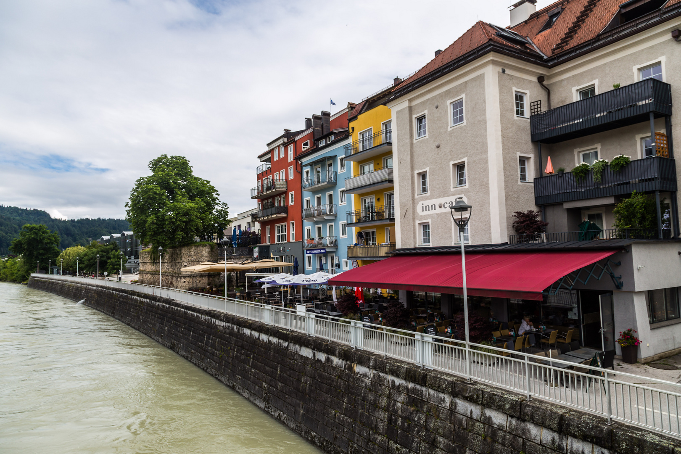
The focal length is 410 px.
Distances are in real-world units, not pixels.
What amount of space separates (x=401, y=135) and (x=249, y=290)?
1895cm

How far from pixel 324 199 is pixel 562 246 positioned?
2325cm

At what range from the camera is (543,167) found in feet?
57.2

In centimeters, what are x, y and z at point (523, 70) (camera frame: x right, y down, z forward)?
(765, -653, 1727)

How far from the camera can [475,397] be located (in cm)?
787

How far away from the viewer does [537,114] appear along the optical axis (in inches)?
673

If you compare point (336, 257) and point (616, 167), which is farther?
point (336, 257)

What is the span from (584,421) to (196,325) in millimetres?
19775

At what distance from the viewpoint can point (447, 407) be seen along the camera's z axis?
8359mm

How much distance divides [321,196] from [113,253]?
58.7 metres

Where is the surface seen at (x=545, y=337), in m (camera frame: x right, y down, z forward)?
(6.44, 3.46, 12.98)

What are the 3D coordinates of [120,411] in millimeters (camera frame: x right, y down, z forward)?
(-7750, 6507, 14586)

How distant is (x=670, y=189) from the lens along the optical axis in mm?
13203

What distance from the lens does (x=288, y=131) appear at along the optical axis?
146 ft

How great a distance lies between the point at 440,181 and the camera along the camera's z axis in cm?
1889

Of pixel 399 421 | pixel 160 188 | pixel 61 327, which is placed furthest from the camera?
pixel 160 188

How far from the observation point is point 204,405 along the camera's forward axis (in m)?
15.0

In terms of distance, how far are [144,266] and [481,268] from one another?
48888 mm

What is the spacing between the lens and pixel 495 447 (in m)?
7.30

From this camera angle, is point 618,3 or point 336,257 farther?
point 336,257

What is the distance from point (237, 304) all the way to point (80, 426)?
24.5 ft

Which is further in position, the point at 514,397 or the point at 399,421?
the point at 399,421

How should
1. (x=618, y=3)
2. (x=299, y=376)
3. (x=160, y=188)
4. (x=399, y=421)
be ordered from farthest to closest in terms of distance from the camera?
(x=160, y=188)
(x=618, y=3)
(x=299, y=376)
(x=399, y=421)
